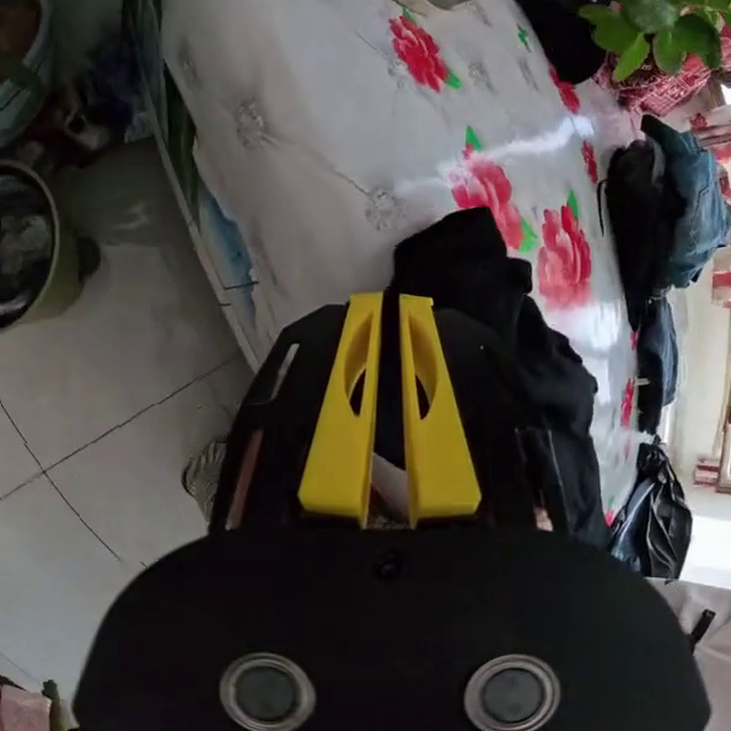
**How far off is point (687, 140) from whoever took this picture? Measure in inches. A rough figure will do. Tell me briefly.**
Point (687, 140) has a depth from the camera of 13 inches.

**Guess how far point (186, 177) is from the lens. Measure in inches. A rough figure will do. Tell me briefly.**
In this image, the depth of point (186, 177) is roughly 15 inches.

**how far point (288, 31) from point (186, 177)
Measure in inches. A rough figure will do. Tell me briefly.**
Taking depth into account, point (288, 31) and point (186, 177) are 13 inches apart.

